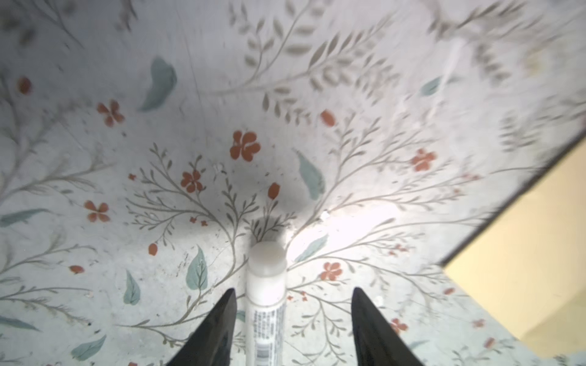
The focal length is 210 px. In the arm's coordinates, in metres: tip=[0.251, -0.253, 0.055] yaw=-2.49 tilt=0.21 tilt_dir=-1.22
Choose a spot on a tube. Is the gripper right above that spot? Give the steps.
Tube: at (265, 285)
Where the gripper would land: (288, 266)
Offset right in the image ≈ -0.013 m
Offset up in the image ≈ -0.007 m
Image right, in the arm's axes = (cos(yaw), sin(yaw)) = (cos(-2.49), sin(-2.49)) = (-0.795, -0.606)
Image up, in the arm's axes = (-sin(yaw), cos(yaw)) = (0.606, -0.795)
Move = offset right × image right + offset up × image up = -0.013 × (-0.795, -0.606) + (-0.007) × (0.606, -0.795) = (0.006, 0.013) m
Goal = tip + move = (0.251, -0.253) + (0.006, 0.013) = (0.257, -0.240) m
Length of the move = √(0.006² + 0.013²) = 0.014 m
Lined up (within 0.02 m)? 0.014 < 0.02, so yes
